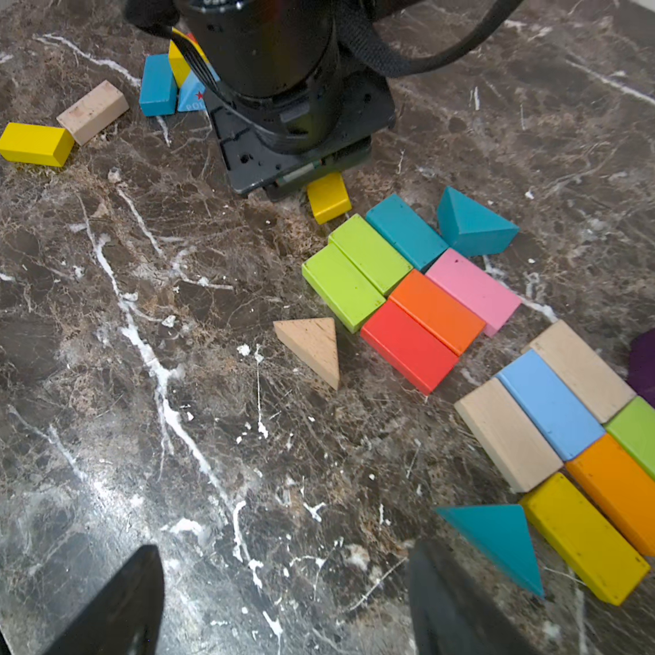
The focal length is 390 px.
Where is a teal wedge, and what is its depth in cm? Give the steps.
Location: (503, 542)
Endpoints: (487, 556), (524, 514)
Size in pixels = √((524 − 487)² + (556 − 514)²) = 56 px
Physical size ≈ 2.9 cm
Distance from the camera = focal length × physical size / size in pixels = 390 × 2.9 / 56 = 20.2 cm
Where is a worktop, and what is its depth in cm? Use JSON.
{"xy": [96, 418], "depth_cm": 27.5}
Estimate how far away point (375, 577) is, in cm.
22.8
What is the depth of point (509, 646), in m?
0.06
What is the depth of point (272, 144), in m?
0.22
